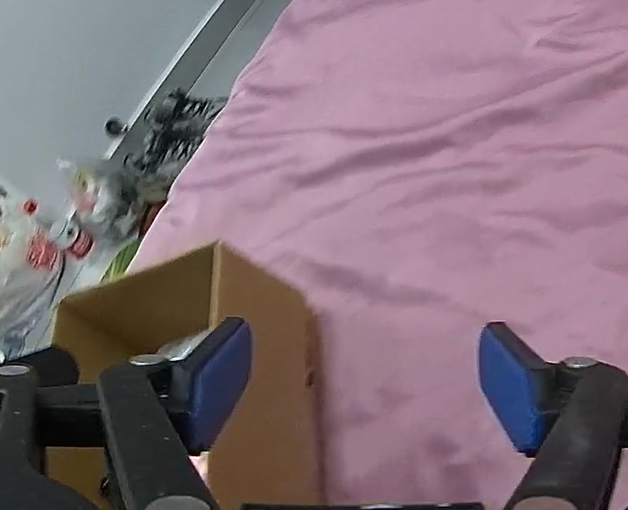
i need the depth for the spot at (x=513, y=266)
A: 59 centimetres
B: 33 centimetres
B

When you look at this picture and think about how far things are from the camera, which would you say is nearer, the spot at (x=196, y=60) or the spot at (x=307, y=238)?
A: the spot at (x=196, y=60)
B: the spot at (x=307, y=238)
B

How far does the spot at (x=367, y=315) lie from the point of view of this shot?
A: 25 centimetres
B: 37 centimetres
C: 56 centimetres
B

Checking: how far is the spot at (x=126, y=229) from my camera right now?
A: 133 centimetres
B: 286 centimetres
A

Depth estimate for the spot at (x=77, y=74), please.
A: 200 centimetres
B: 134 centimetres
B

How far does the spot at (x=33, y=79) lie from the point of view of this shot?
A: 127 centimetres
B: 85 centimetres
A

